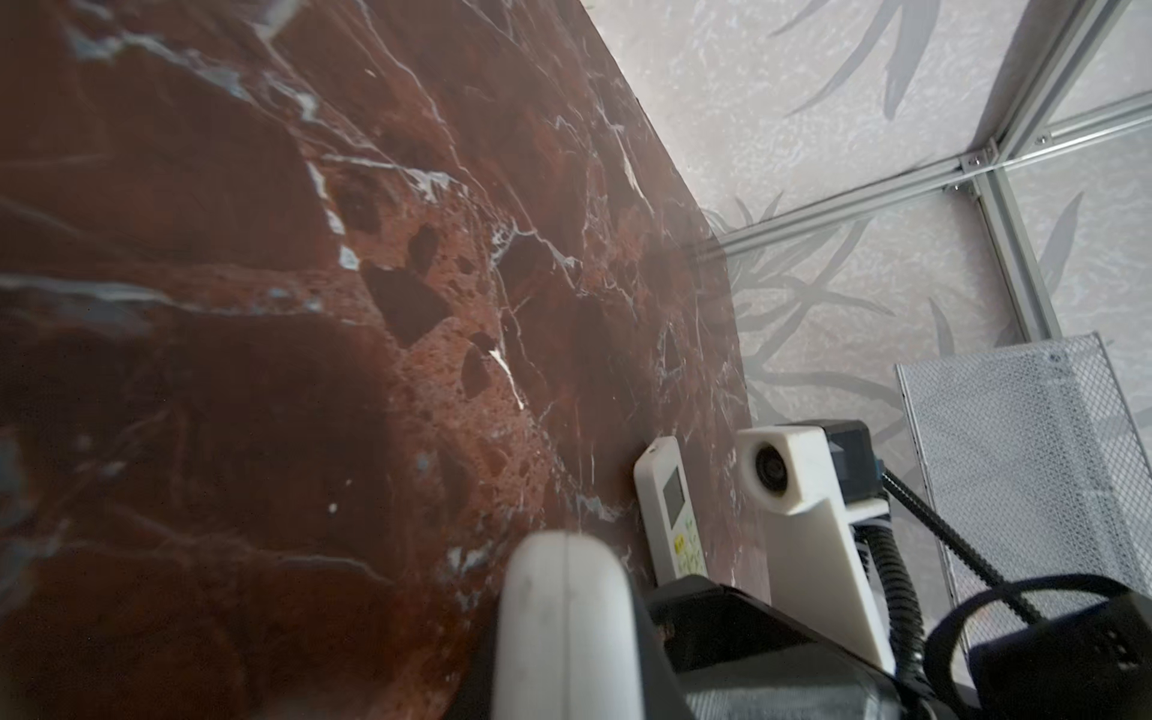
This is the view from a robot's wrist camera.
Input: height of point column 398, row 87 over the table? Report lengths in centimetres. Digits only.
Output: 0.0
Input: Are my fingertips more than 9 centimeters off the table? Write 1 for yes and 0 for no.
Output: 0
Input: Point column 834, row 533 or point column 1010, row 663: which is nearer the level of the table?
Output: point column 834, row 533
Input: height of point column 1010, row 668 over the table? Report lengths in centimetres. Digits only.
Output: 14.8
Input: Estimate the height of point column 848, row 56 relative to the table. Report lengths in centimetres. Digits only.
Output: 19.0
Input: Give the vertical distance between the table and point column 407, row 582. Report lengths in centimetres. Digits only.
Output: 0.0
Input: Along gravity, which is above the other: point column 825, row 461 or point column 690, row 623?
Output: point column 825, row 461
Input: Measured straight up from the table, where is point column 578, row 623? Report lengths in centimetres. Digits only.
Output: 6.8
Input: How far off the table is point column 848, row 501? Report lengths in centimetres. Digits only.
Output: 10.7
